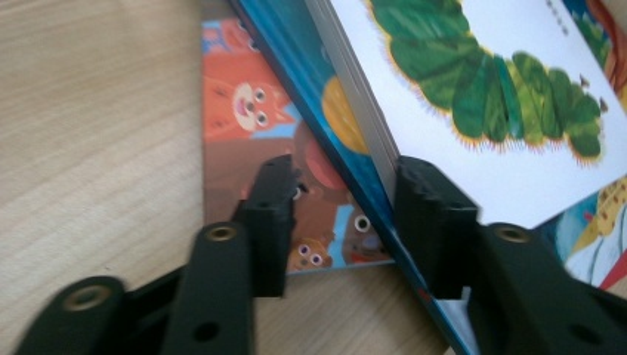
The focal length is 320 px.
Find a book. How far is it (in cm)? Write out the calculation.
Pixel: (255, 129)
Edges: (204, 201), (310, 133)
Apparent size = sqrt((310 - 204)^2 + (201 - 133)^2) = 126 px
Actual size: about 4.6 cm
Distance = focal length * actual size / apparent size = 320 * 4.6 / 126 = 11.7 cm
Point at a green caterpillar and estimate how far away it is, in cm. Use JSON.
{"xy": [512, 99], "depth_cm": 11.3}
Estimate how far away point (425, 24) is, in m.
0.110
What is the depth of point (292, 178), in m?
0.089
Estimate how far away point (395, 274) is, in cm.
14.3
